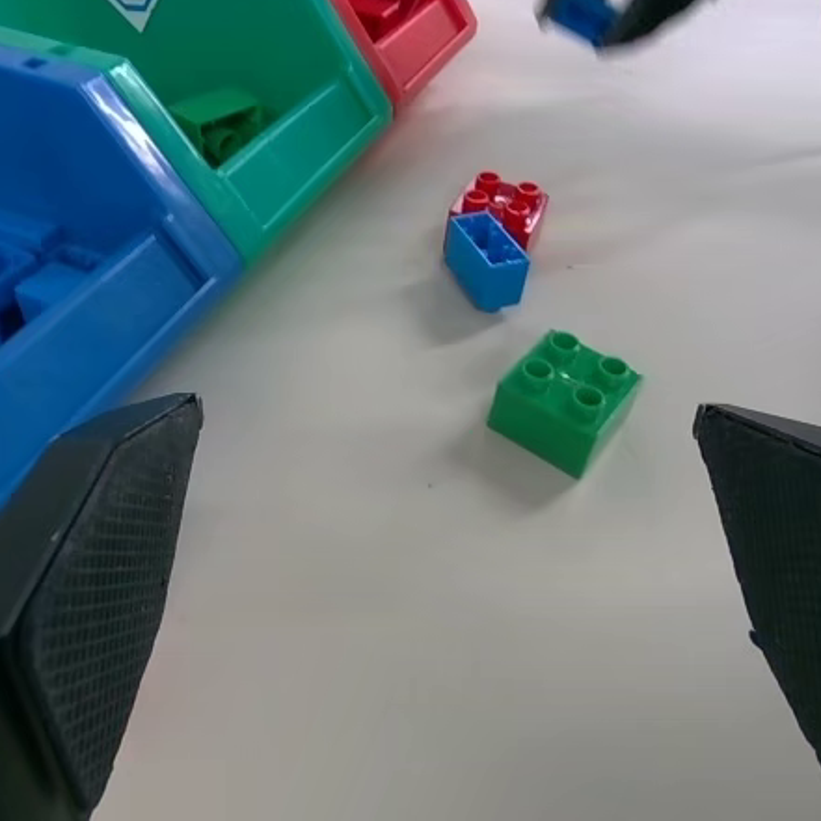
Operator: For the blue block @ (486, 261) to reach the location of the studded green block @ (566, 397), what distances along the camera's left/right, up/down and forward/back are needed? Answer in millimetres. Positive means right and down and forward. Return JSON.
Robot: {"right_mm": 18, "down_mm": 44, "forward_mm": -38}
Operator: Quick check: is the blue block @ (486, 261) less than 10 millimeters wide? Return JSON.
Robot: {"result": false}
Operator: Is the studded green block @ (566, 397) too wide to fit in a gripper that opens to 20 millimeters? Return JSON.
Robot: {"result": true}
